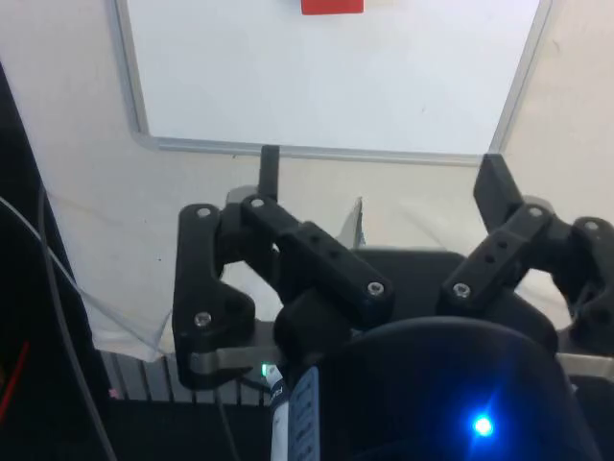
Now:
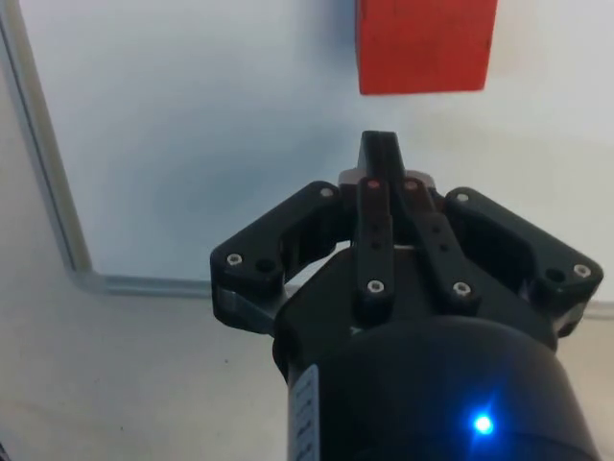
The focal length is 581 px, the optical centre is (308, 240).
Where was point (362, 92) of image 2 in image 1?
[303, 13]
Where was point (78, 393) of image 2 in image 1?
[132, 230]
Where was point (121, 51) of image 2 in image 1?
out of view
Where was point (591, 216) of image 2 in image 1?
[450, 93]
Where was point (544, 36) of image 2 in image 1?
out of view
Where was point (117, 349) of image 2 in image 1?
[161, 194]
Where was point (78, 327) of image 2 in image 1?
[136, 177]
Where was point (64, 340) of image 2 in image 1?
[127, 187]
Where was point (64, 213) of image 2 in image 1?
[135, 91]
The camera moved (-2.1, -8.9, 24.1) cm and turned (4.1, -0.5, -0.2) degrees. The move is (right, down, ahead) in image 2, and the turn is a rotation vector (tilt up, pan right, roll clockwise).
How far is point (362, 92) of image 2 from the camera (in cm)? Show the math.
Same point in image 1: (303, 13)
Lens distortion: small
With the camera's turn undone = (303, 13) rotated by (-4.1, 0.5, 0.2) degrees = (309, 60)
Disparity in x = 309 - 362 = -53 px
Pixels from centre = 309 - 308 = 1 px
Depth = (focal length × move right - pixels from centre × move ahead) / disparity = (581 × (-2.1) - 1 × 24.1) / (-53) = (-1220.1 - 24.1) / (-53) = -1244.2 / (-53) = 23.5 cm
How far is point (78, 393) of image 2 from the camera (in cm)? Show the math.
Same point in image 1: (132, 230)
Lens distortion: small
With the camera's turn undone = (132, 230) rotated by (-4.1, 0.5, 0.2) degrees = (137, 271)
Disparity in y = 271 - 393 = -122 px
Pixels from centre = 271 - 240 = 31 px
Depth = (focal length × move down - pixels from centre × move ahead) / disparity = (581 × (-8.9) - 31 × 24.1) / (-122) = (-5170.9 - 747.1) / (-122) = -5918 / (-122) = 48.5 cm
